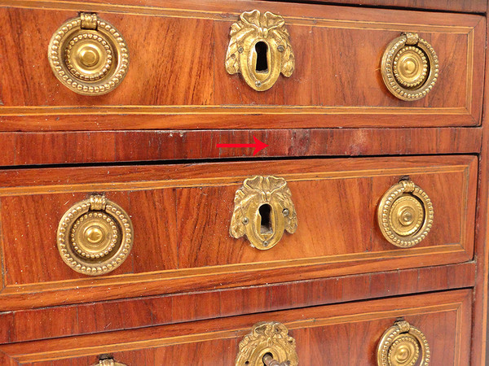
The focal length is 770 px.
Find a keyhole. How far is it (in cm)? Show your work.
Location: (262, 57)
Endpoints: (261, 41), (262, 71)
Apparent span = √((262 - 261)² + (71 - 41)²) = 30 px
Real span ≈ 2.2 cm
Distance from the camera = focal length · real span / apparent span = 770 · 2.2 / 30 = 56.5 cm
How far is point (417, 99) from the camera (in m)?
0.555
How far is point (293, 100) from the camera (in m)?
0.533
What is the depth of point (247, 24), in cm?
51.5
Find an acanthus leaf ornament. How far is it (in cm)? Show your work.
Location: (260, 50)
Endpoints: (254, 10), (265, 89)
Apparent span = √((265 - 254)² + (89 - 10)²) = 80 px
Real span ≈ 5.4 cm
Distance from the camera = focal length · real span / apparent span = 770 · 5.4 / 80 = 52.0 cm
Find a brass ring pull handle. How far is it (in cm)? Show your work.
Location: (88, 55)
Endpoints: (61, 25), (116, 85)
Apparent span = √((116 - 61)² + (85 - 25)²) = 81 px
Real span ≈ 5.2 cm
Distance from the camera = focal length · real span / apparent span = 770 · 5.2 / 81 = 49.4 cm
